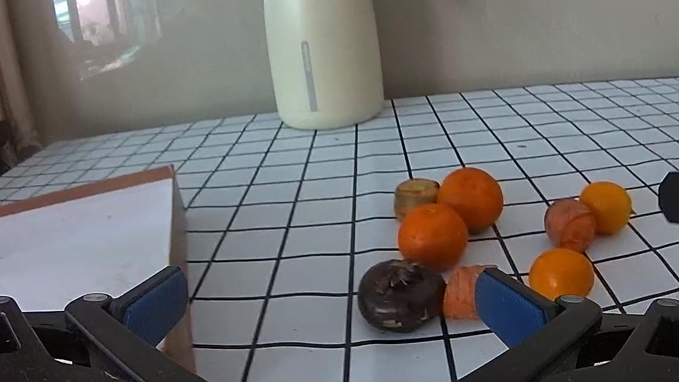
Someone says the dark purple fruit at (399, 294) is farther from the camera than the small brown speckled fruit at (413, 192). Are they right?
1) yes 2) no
2) no
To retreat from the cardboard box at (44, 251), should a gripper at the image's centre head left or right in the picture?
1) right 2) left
1) right
